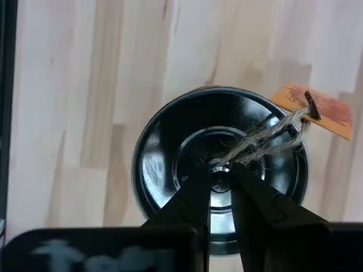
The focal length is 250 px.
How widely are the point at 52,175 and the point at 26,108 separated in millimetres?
67

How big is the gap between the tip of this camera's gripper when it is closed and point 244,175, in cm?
2.0

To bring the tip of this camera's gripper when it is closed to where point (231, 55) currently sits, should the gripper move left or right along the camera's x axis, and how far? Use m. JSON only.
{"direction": "right", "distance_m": 0.026}

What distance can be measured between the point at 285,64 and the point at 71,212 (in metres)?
0.247

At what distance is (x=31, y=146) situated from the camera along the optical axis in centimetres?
24.2

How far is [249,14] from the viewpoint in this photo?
0.701 ft

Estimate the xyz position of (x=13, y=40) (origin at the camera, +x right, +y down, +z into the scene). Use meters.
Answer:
(-0.153, -0.087, 0.234)

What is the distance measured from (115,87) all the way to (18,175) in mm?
127

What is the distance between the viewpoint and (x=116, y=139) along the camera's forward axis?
236 millimetres

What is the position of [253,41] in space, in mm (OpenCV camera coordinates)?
(65, -86, 216)

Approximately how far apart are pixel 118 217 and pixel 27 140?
11.4 centimetres

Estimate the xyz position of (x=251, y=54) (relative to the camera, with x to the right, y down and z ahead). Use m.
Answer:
(0.064, -0.074, 0.217)

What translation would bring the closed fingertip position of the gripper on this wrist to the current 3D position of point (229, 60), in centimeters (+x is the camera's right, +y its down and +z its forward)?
(2.5, -8.7, 11.2)

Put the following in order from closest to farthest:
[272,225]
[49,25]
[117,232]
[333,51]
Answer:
[117,232]
[272,225]
[333,51]
[49,25]

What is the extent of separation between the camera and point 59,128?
0.238 metres

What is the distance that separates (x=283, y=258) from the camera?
55 millimetres

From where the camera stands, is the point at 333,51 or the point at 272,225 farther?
the point at 333,51

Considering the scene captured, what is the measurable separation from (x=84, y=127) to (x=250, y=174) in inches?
7.42

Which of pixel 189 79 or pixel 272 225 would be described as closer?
pixel 272 225

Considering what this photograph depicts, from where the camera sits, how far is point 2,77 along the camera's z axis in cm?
23.4

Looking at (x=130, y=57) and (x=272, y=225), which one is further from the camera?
(x=130, y=57)

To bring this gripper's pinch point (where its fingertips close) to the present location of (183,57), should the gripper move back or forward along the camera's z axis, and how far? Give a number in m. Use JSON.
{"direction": "forward", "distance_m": 0.116}

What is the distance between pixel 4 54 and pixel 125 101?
0.383ft

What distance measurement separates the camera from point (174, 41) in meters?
0.223

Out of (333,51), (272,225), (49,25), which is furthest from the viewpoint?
(49,25)

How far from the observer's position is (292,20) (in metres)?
0.210

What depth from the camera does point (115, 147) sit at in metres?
0.237
